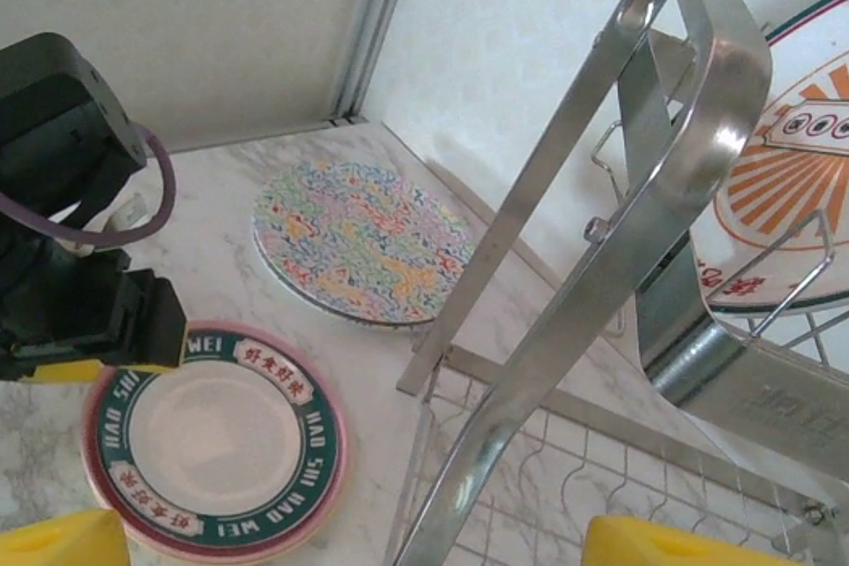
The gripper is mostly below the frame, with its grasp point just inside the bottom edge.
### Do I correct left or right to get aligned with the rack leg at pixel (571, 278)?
right

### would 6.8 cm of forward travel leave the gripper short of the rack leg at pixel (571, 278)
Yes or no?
yes

